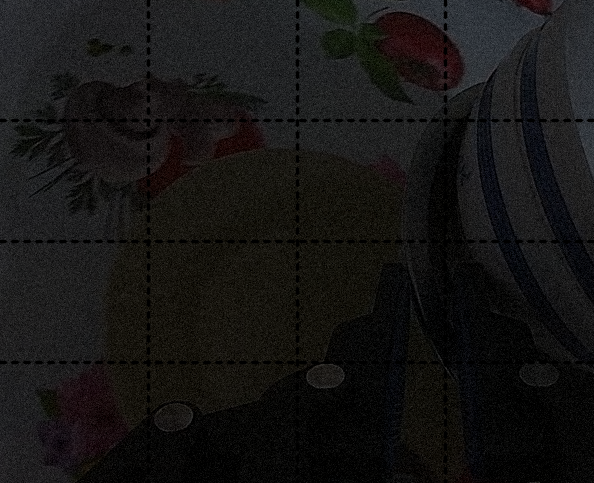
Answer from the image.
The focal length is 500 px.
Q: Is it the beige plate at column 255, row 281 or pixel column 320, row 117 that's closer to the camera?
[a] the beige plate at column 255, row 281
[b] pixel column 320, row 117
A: a
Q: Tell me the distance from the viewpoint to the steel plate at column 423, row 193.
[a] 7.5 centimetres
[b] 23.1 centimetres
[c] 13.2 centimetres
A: c
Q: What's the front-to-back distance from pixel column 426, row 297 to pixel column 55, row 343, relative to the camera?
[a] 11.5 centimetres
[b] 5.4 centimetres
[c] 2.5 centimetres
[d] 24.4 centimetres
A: b
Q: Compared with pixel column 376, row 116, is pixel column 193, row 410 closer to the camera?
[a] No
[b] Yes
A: b
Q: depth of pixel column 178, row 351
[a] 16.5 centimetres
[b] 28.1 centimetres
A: a
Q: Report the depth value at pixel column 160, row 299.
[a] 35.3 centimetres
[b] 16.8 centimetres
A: b
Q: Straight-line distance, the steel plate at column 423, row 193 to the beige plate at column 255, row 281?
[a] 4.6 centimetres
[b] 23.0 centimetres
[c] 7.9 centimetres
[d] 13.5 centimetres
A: c
